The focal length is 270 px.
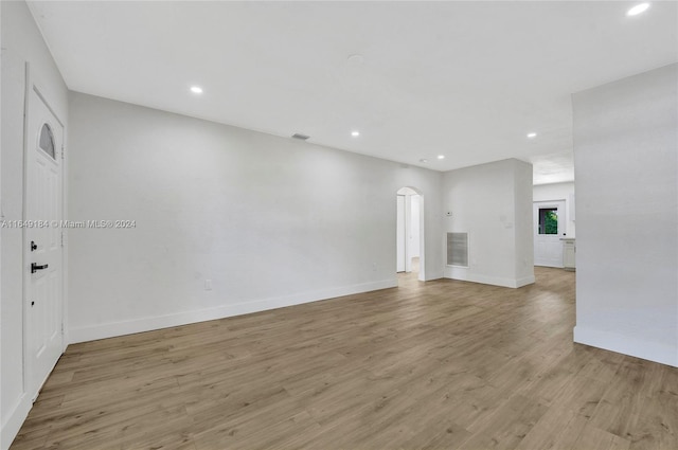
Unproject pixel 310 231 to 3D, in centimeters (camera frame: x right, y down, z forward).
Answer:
(-51, 12, 495)

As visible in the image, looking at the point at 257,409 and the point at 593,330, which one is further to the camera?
the point at 593,330

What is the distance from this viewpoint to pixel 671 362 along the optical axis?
101 inches

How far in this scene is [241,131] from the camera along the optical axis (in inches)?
166

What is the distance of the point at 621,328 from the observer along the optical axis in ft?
9.34

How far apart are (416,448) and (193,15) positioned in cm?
327

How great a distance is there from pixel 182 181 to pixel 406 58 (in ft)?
10.4

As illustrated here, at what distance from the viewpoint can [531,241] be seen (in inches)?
259

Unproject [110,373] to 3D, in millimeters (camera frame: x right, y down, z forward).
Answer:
(-2070, 1345, 2463)

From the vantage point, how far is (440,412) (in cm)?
190

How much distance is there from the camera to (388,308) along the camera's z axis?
4480 mm

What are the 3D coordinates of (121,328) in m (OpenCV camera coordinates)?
(-2.63, 1.25, 3.28)

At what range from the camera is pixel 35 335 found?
2.12m

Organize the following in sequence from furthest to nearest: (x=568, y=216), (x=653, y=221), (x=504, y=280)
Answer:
1. (x=568, y=216)
2. (x=504, y=280)
3. (x=653, y=221)

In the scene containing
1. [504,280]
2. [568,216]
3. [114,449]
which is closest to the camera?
[114,449]

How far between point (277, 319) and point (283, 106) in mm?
2938

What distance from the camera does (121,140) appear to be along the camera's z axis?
3346 millimetres

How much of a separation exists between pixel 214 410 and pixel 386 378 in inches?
53.6

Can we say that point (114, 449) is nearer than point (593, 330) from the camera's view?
Yes

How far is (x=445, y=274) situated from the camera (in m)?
7.35

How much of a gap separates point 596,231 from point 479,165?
4.02 meters

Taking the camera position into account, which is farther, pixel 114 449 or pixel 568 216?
pixel 568 216

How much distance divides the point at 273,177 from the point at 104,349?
3.04 m
